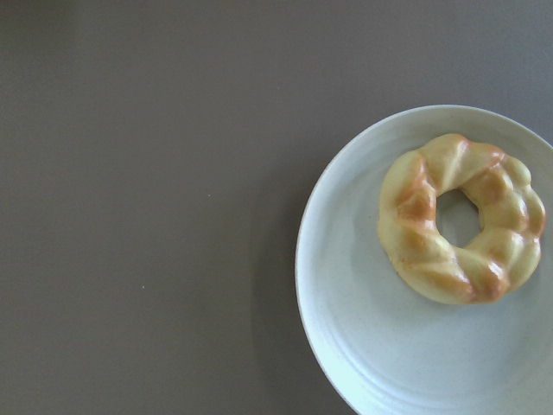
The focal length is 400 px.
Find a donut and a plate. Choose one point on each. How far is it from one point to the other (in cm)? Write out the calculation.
Donut: at (480, 271), depth ≈ 23.2 cm
Plate: at (398, 352), depth ≈ 24.6 cm
Gap across the image ≈ 6.7 cm
Depth gap = 24.6 - 23.2 = 1.4 cm
Total distance = √(gap across the image² + depth gap²) = √(6.7² + 1.4²) = 6.8 cm
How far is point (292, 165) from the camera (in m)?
0.255
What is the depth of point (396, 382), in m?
0.243
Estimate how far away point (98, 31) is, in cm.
25.0
